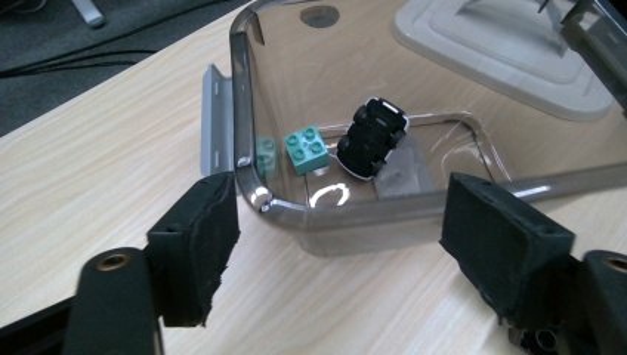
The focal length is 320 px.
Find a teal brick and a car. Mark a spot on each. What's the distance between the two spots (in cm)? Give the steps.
Teal brick: pixel (306, 148), depth ~ 28.0 cm
Car: pixel (373, 136), depth ~ 26.5 cm
Offset across the image ~ 5.6 cm
Depth offset = 28.0 - 26.5 = 1.5 cm
Straight-line distance = sqrt(offset across the image**2 + depth offset**2) = sqrt(5.6**2 + 1.5**2) = 5.8 cm
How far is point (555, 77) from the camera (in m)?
0.330
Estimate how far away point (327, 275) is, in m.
0.251
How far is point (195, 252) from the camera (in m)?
0.070
